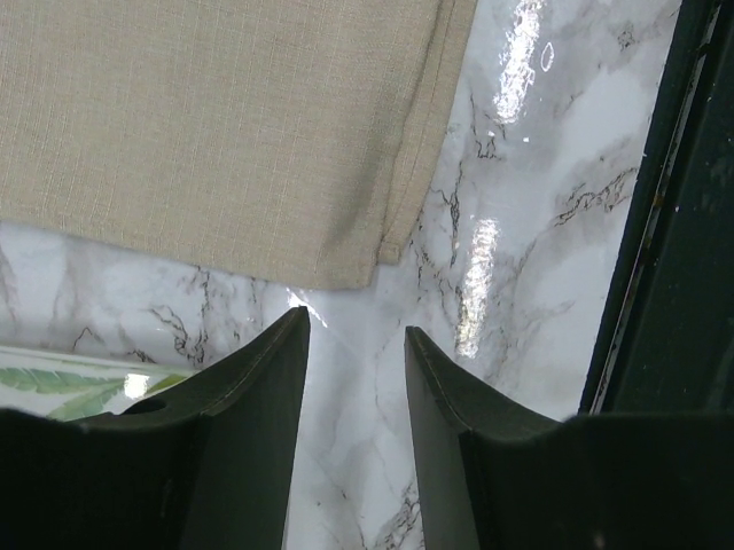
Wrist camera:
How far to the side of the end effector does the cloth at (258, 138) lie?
4.4 centimetres left
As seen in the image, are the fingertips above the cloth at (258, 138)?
no
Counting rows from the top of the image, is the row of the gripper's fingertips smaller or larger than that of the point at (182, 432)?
smaller
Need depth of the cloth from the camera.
20.1 centimetres
